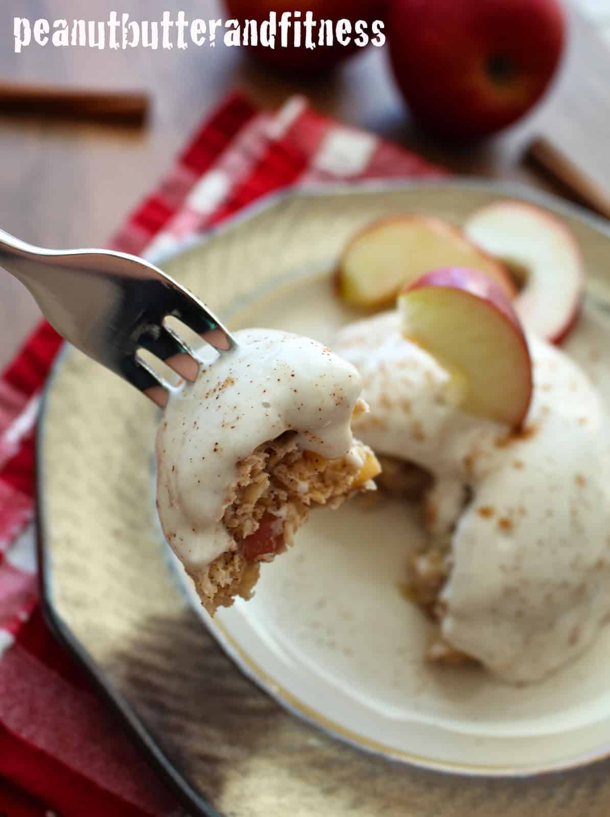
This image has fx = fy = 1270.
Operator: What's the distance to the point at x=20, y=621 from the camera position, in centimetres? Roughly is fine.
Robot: I'd estimate 38 cm.
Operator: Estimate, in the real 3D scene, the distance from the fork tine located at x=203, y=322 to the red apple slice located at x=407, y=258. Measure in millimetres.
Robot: Roughly 130 mm.
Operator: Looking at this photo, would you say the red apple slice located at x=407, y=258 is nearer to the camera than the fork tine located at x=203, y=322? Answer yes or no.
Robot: no
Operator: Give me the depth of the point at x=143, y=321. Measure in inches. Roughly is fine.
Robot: Somewhere near 13 in.
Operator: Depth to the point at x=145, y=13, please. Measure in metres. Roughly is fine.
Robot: About 0.51 m.
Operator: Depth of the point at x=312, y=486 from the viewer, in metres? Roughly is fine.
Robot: Somewhere near 0.33 m.
